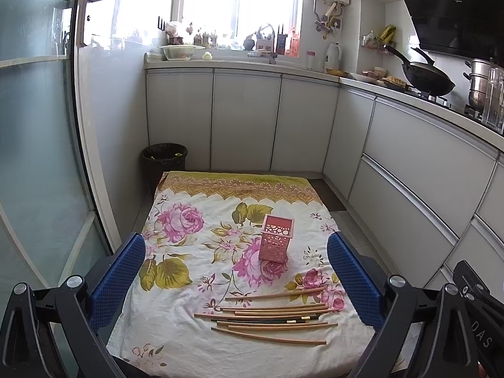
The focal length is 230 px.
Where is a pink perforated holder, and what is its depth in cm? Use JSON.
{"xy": [274, 238], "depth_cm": 52.2}
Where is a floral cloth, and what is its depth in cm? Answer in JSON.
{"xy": [202, 353], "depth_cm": 31.9}
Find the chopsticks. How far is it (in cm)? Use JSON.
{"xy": [269, 318], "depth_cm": 40.2}
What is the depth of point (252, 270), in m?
0.53
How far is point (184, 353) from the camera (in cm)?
31.2
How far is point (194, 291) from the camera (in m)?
0.46
